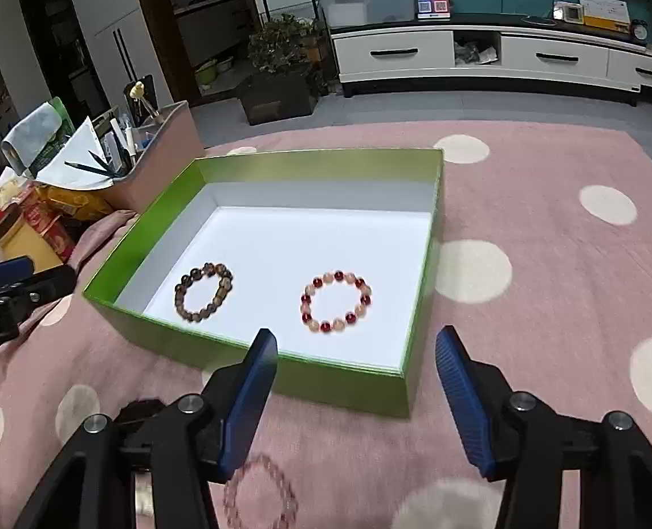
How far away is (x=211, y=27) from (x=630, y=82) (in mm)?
3409

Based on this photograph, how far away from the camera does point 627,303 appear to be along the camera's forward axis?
205 mm

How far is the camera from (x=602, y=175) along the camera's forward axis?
0.311m

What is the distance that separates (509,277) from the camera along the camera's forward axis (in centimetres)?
25.8

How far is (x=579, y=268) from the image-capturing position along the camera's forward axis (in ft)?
0.796

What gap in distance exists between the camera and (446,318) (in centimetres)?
25.0

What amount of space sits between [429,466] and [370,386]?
72 mm

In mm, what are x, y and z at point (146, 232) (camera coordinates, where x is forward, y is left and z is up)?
(322, 183, 30)

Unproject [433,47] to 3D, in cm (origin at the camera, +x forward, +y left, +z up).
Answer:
(140.2, -50.0, 104.7)

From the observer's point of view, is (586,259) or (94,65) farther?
(94,65)

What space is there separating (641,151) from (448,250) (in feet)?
1.182

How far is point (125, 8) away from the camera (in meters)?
1.777

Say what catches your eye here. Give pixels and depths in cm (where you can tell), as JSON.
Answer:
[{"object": "pink dotted cloth", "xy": [563, 286], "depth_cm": 23.6}, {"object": "green cardboard box", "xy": [341, 392], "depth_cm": 19.2}, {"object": "brown beaded bracelet", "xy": [205, 292]}]

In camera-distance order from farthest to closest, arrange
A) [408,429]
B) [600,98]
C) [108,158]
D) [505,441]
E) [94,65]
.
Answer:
[94,65], [600,98], [108,158], [408,429], [505,441]

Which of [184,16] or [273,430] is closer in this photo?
[273,430]

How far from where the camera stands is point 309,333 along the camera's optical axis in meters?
0.268

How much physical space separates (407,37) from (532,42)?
24.67 inches

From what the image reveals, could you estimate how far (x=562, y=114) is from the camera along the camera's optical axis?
1.248 m
